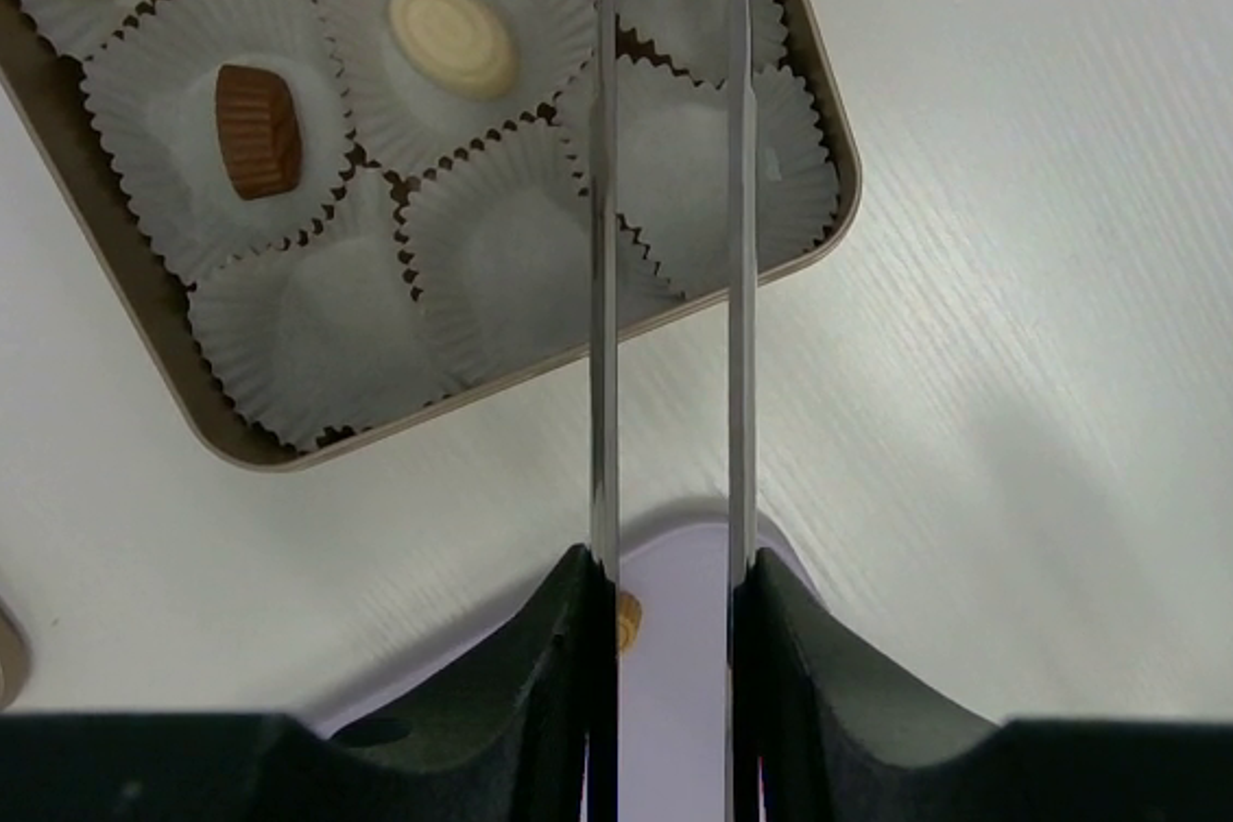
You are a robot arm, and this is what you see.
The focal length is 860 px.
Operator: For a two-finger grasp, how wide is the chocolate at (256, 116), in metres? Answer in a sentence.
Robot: To fit around the chocolate at (256, 116), the fingers should spread 0.021 m.
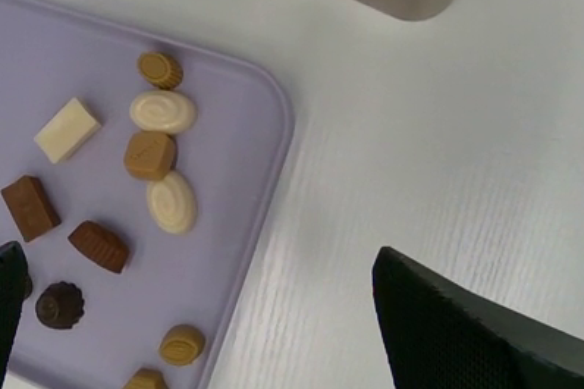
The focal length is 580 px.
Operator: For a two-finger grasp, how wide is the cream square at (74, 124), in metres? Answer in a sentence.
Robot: To fit around the cream square at (74, 124), the fingers should spread 0.023 m.
